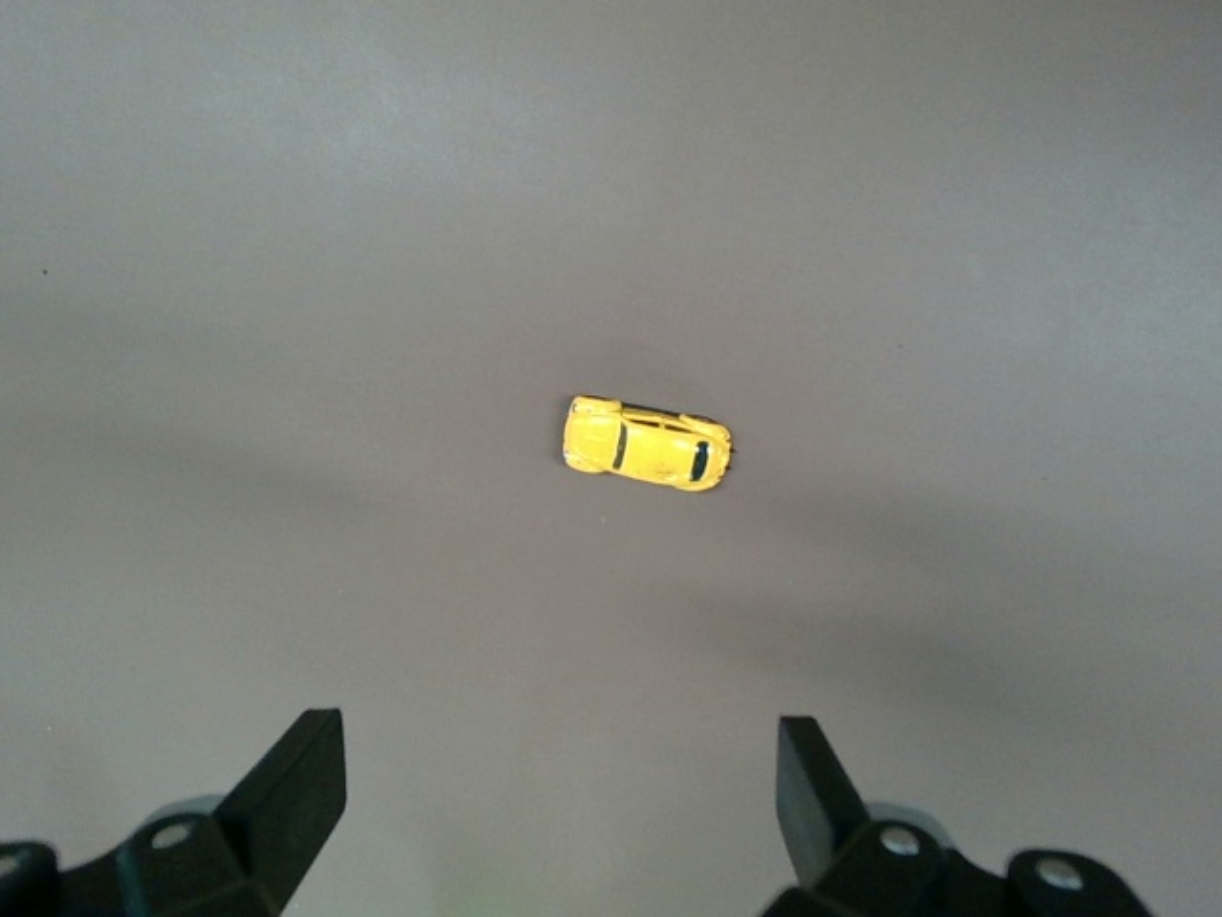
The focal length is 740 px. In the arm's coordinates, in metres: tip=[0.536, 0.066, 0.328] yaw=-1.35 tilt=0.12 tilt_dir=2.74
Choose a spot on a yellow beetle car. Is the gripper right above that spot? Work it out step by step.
Yellow beetle car: at (646, 442)
Going straight down, the gripper lands at: (626, 457)
Error right in the image: about 0.012 m
Error up in the image: about 0.010 m
Image right, in the arm's axes = (cos(yaw), sin(yaw)) = (cos(-1.35), sin(-1.35)) = (0.219, -0.976)
Image up, in the arm's axes = (-sin(yaw), cos(yaw)) = (0.976, 0.219)
Move = error right * image right + error up * image up = 0.012 * (0.219, -0.976) + 0.010 * (0.976, 0.219) = (0.012, -0.010) m
New position = tip + move = (0.536, 0.066) + (0.012, -0.010) = (0.548, 0.056) m
Distance to move = sqrt(0.012^2 + (-0.010)^2) = 0.016 m
Lined up (within 0.02 m)? 0.016 < 0.02, so yes
